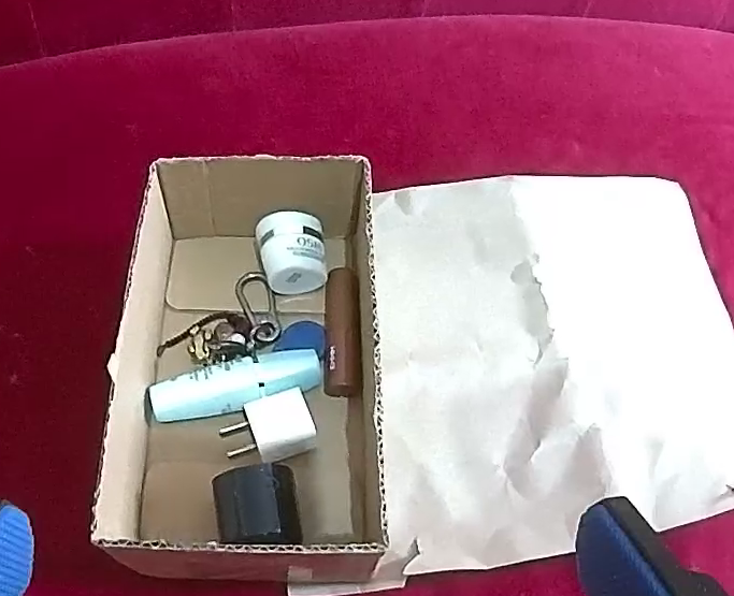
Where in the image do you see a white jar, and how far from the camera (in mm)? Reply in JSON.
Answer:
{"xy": [290, 248], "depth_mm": 334}

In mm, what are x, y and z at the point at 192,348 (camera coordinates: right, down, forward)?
(-89, 26, 326)

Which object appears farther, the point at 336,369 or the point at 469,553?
the point at 336,369

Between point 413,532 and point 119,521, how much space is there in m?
0.13

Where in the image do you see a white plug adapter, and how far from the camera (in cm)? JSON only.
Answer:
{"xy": [276, 431], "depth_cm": 28.8}

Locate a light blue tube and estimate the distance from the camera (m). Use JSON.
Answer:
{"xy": [229, 387], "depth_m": 0.302}

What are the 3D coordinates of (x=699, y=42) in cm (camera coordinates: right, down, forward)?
(34.4, -26.0, 57.4)

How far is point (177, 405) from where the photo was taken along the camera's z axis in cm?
29.7

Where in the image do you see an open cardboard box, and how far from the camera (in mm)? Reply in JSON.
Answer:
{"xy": [127, 346], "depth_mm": 272}

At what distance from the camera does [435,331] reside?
359 millimetres

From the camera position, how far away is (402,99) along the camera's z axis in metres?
0.47

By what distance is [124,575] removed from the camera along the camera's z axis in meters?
0.26

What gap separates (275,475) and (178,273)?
0.472ft

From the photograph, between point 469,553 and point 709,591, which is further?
point 469,553

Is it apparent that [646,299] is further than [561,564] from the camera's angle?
Yes

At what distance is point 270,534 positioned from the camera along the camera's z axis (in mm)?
255

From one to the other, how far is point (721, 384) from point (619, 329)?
0.240 ft

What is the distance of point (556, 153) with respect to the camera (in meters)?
0.45

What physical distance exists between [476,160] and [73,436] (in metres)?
0.30

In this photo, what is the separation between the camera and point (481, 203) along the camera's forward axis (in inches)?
15.61

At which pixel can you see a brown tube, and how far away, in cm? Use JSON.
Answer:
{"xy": [341, 329], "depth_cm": 33.2}

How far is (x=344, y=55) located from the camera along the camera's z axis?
0.49 metres

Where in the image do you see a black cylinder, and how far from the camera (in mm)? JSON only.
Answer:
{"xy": [256, 502], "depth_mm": 260}
